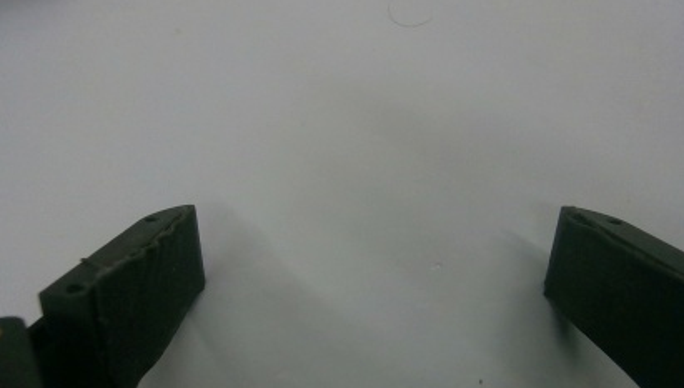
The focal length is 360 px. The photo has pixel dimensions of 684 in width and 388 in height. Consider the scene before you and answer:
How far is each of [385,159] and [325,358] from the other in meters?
0.06

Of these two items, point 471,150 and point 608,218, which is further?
point 471,150

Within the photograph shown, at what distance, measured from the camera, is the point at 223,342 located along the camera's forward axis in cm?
9.3

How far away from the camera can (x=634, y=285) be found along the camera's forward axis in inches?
2.50

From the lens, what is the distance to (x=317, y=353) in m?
0.09

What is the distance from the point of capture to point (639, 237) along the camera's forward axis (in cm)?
6.8

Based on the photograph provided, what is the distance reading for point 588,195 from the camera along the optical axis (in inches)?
4.31

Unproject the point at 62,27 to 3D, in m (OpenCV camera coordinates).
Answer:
(-0.110, -0.065, 0.139)

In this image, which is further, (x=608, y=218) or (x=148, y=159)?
(x=148, y=159)

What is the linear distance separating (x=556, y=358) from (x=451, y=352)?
2.6 centimetres

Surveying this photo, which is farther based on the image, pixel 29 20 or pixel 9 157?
pixel 29 20

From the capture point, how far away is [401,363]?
0.297 ft

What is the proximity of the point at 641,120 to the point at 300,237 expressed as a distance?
0.12 metres

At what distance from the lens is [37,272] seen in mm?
100

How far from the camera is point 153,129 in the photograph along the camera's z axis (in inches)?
4.70

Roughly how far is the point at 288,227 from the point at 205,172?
0.03 m

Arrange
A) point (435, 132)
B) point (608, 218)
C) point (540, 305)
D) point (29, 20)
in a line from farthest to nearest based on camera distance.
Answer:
point (29, 20) → point (435, 132) → point (540, 305) → point (608, 218)

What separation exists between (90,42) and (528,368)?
0.594ft

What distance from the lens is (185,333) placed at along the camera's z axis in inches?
3.67

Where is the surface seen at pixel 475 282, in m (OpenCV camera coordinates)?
(0.036, 0.024, 0.099)

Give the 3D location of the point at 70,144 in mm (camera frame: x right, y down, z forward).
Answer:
(-89, -16, 117)

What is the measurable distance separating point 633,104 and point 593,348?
8.5 centimetres

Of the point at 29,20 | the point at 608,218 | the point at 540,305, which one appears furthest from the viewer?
the point at 29,20
